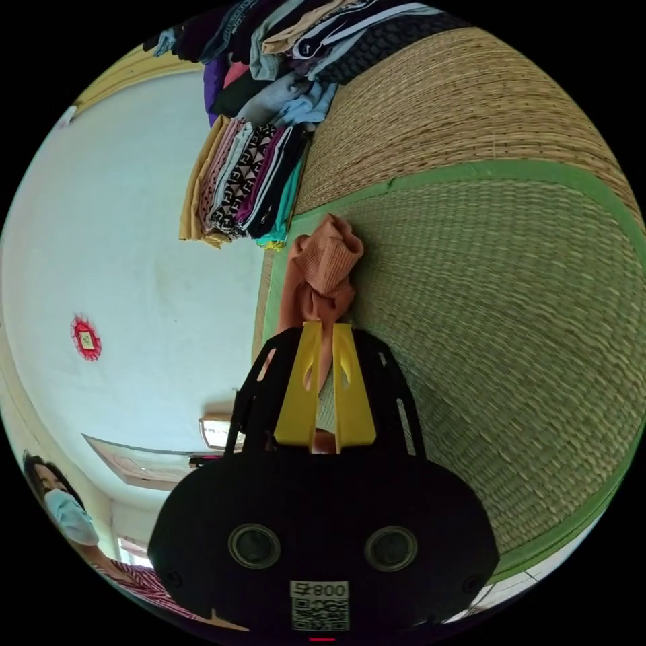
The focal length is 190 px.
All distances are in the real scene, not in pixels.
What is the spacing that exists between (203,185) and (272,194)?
203mm

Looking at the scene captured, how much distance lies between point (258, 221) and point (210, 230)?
0.500 ft

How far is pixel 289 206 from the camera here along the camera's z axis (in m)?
0.501

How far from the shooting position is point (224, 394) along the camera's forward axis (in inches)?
39.87

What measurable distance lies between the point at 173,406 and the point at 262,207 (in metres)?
1.209

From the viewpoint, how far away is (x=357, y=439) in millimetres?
60

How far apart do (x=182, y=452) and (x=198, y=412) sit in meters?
0.601

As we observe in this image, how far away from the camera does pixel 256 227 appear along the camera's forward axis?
490mm

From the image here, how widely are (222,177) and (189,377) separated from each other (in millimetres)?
971

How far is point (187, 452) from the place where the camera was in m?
1.097

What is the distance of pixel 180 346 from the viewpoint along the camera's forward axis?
0.784m

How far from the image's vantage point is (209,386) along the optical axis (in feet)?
3.105

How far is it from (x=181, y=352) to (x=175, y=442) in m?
0.884

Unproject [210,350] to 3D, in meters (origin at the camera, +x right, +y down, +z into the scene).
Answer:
(-0.602, 0.118, 0.870)

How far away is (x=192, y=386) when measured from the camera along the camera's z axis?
897 mm

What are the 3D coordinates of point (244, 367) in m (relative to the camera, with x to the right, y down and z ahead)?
(-0.459, 0.219, 0.992)

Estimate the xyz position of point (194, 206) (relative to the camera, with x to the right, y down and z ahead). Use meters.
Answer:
(-0.356, -0.328, 0.373)

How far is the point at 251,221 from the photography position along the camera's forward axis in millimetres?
475
